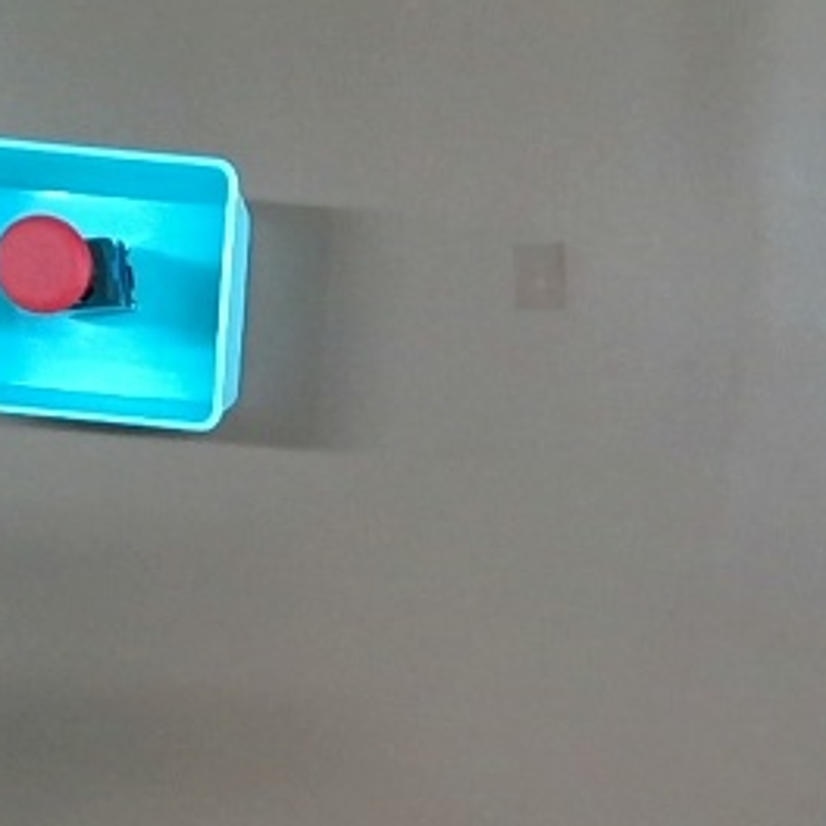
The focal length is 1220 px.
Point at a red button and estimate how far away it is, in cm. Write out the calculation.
Location: (42, 251)
Opposite edges: (43, 217), (43, 311)
Size in the image = 311 - 217 = 94 px
True size ~ 3.6 cm
Distance = focal length * true size / size in the image = 1220 * 3.6 / 94 = 46.7 cm
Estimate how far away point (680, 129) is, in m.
0.551
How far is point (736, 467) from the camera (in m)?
0.573
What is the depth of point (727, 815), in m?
0.597
